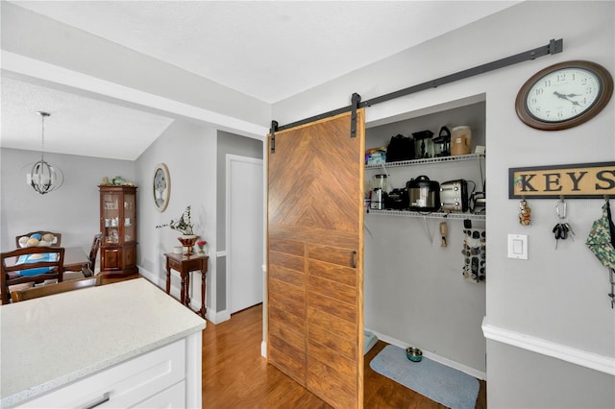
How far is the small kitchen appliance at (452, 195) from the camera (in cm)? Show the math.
Opposite edges: (454, 180), (454, 211)
Real size ≈ 24.2 cm
Size in the image = 211 − 180 = 31 px
Focal length ≈ 250 px
Distance from the camera = focal length × real size ÷ size in the image = 250 × 24.2 ÷ 31 = 195.2 cm
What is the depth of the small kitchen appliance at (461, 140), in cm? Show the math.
Opposite edges: (460, 125), (460, 155)
Real size ≈ 22.7 cm
Size in the image = 155 − 125 = 30 px
Distance from the camera = focal length × real size ÷ size in the image = 250 × 22.7 ÷ 30 = 189.2 cm
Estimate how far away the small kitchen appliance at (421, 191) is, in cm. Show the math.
Opposite edges: (423, 175), (423, 211)
Real size ≈ 30.0 cm
Size in the image = 211 − 175 = 36 px
Distance from the camera = focal length × real size ÷ size in the image = 250 × 30.0 ÷ 36 = 208.3 cm
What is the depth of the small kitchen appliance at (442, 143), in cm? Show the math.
Opposite edges: (442, 126), (442, 156)
Real size ≈ 24.9 cm
Size in the image = 156 − 126 = 30 px
Distance from the camera = focal length × real size ÷ size in the image = 250 × 24.9 ÷ 30 = 207.5 cm
